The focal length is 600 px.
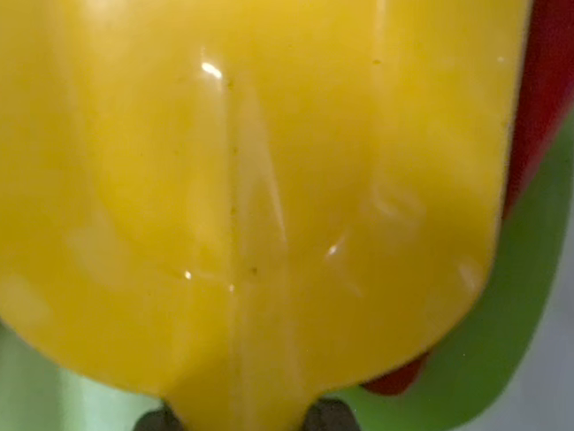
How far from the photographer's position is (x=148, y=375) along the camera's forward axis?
0.287 feet

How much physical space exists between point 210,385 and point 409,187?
0.037 meters

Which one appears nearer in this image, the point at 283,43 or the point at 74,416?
the point at 283,43

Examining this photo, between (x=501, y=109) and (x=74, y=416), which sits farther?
(x=74, y=416)

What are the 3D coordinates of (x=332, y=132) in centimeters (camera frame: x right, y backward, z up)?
(0.6, -8.0, 1.1)

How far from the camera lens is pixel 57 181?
0.256 ft

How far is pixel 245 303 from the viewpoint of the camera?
0.084 metres

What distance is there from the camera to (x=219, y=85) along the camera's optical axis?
0.246 feet

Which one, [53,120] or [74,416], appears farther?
[74,416]

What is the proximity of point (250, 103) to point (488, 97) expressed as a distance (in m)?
0.031

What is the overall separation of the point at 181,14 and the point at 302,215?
3.0 cm

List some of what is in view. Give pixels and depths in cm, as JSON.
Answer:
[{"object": "yellow shovel", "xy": [216, 18], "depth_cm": 7.1}]

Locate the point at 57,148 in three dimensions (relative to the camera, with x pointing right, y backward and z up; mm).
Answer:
(-30, -76, 9)

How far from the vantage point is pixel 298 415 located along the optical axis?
3.44 inches

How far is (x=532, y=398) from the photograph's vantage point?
13.7 centimetres

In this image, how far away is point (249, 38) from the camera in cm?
7.3

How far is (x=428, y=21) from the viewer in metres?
0.075

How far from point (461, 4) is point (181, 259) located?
0.160 ft
